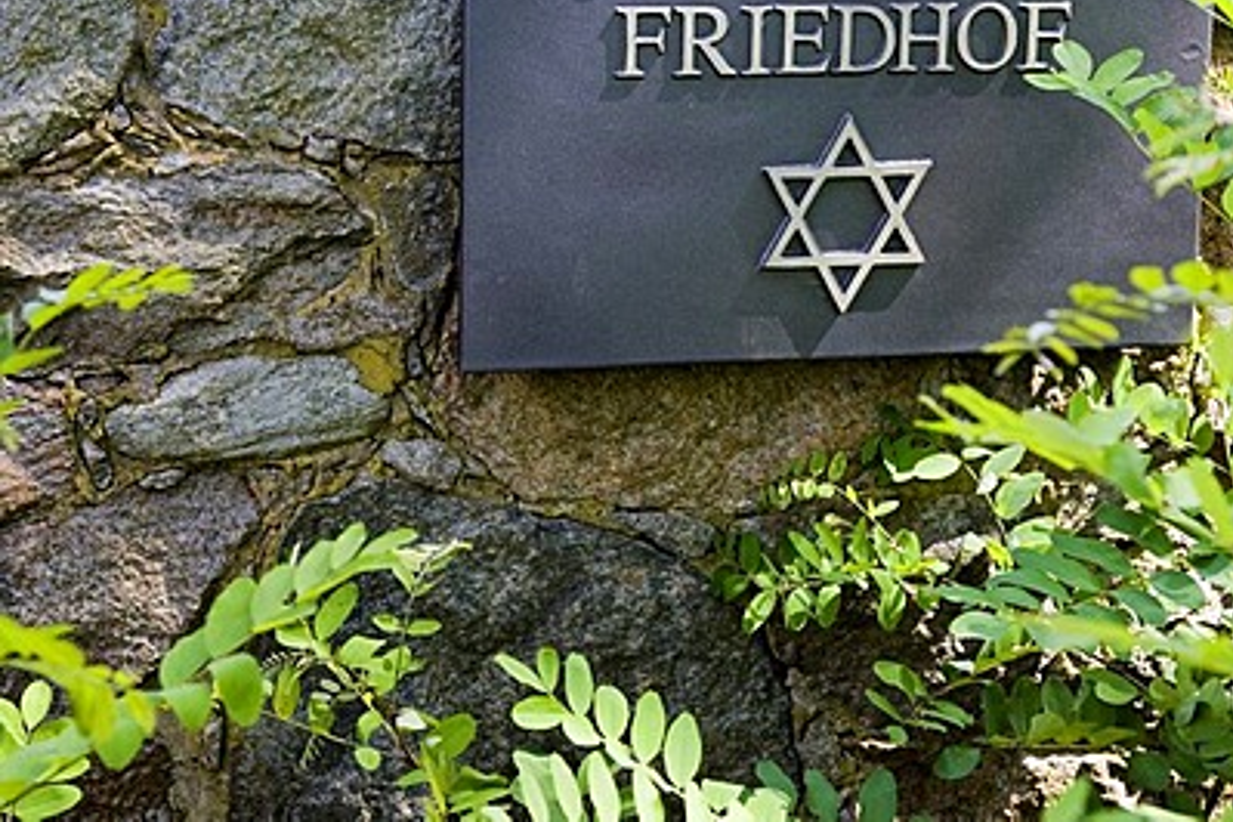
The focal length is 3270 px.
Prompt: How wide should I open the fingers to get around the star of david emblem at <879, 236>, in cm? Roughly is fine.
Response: It's about 14 cm across.

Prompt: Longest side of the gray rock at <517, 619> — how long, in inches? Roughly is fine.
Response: Approximately 16 in.

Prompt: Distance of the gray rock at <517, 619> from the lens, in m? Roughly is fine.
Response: The camera is 2.63 m from the gray rock at <517, 619>.

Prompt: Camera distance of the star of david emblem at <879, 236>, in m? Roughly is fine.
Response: Its depth is about 2.59 m.

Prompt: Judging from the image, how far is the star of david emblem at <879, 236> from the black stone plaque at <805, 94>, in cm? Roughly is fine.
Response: Somewhere around 13 cm.

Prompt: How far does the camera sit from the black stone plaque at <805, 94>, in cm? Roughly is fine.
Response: About 256 cm.

